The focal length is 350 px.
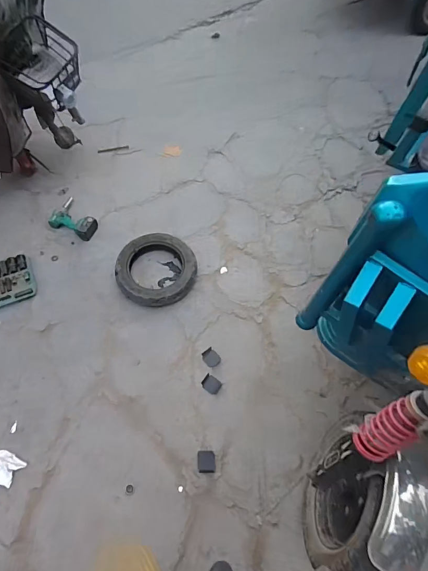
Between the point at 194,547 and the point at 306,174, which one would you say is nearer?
the point at 194,547

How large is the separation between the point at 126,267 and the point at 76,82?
0.819m

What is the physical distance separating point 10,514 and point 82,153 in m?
1.739

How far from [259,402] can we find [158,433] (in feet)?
1.319

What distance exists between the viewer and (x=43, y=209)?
66.59 inches

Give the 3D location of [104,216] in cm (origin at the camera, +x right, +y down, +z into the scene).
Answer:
(-56.6, -34.6, 172.1)

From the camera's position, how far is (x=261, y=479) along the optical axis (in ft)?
4.152

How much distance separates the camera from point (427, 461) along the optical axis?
2.935 ft

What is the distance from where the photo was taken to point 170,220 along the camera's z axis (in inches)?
69.75

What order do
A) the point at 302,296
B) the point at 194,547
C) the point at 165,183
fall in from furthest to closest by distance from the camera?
the point at 165,183 > the point at 302,296 > the point at 194,547

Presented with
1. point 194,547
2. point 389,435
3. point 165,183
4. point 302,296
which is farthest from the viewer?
point 165,183

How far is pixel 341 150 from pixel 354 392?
1.363m

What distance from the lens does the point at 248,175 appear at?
2007mm

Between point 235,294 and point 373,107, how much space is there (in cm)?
158.0

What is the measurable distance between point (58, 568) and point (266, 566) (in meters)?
0.673

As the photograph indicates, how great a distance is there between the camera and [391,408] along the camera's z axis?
2.625 ft

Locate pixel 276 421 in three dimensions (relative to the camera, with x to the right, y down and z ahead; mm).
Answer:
(221, 514, 1353)

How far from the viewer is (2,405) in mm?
1277

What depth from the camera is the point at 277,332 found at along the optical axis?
1.601 metres

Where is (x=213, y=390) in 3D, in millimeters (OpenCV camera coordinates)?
(-13, 416, 1385)

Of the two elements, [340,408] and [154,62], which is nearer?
[340,408]

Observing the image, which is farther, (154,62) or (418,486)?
(154,62)

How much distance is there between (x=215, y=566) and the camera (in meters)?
1.119
